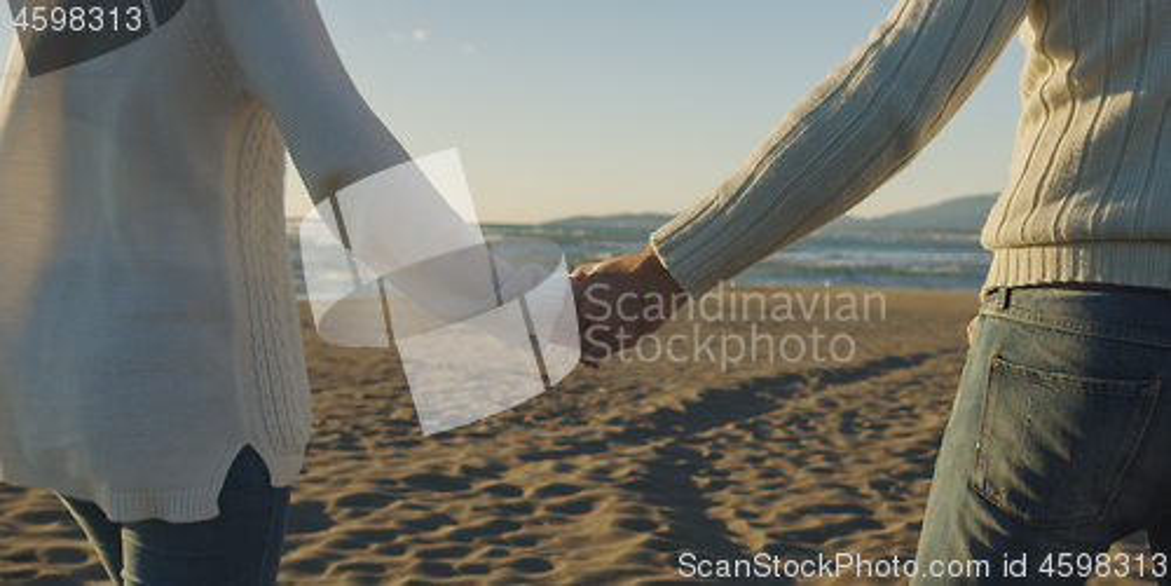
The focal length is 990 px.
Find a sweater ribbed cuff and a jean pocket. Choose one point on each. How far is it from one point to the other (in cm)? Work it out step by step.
Sweater ribbed cuff: at (689, 247), depth ≈ 90.1 cm
Jean pocket: at (1057, 441), depth ≈ 78.8 cm
Gap in the image plane ≈ 32.5 cm
Depth gap = 90.1 − 78.8 = 11.3 cm
Straight-line distance = √(gap in the image plane² + depth gap²) = √(32.5² + 11.3²) = 34.4 cm
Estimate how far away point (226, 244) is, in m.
0.823
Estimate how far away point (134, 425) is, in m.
0.788
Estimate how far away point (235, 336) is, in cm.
83.1
